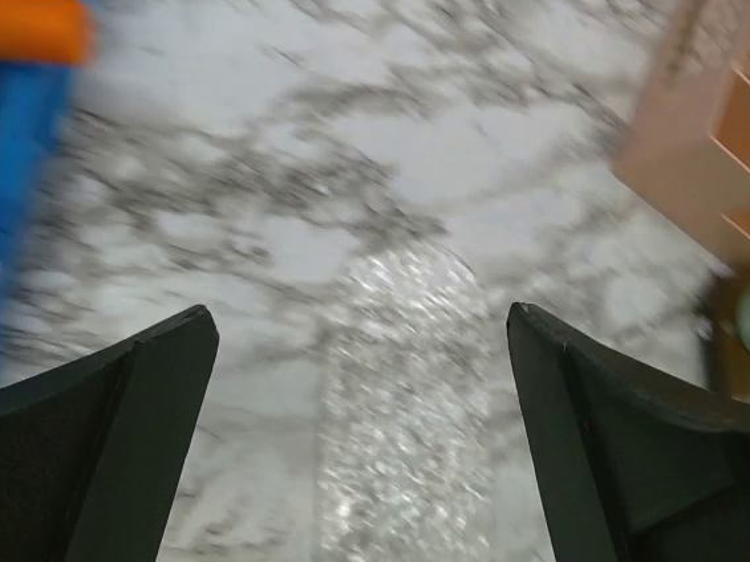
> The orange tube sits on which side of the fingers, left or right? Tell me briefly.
Looks like left.
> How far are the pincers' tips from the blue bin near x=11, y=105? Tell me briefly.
About 0.189 meters from the blue bin.
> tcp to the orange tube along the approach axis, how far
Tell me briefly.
Estimated 0.119 meters.
